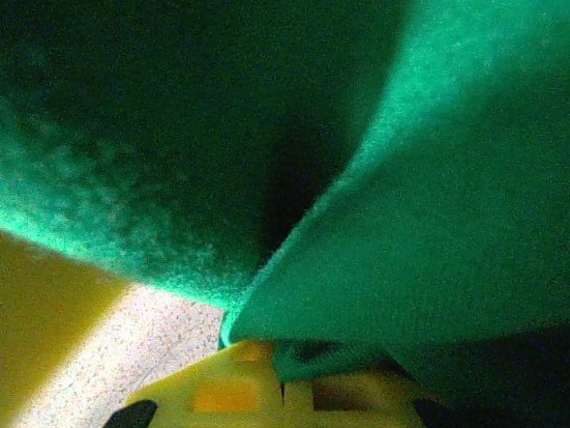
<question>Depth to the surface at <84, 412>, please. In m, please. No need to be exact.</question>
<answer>0.35 m</answer>
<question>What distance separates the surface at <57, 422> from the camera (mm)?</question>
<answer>362 mm</answer>
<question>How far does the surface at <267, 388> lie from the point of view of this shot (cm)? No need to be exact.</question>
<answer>7 cm</answer>
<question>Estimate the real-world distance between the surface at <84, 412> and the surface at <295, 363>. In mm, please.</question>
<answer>355 mm</answer>
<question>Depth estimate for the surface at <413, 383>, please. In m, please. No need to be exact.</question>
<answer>0.07 m</answer>
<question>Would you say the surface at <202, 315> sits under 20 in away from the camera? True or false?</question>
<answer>true</answer>
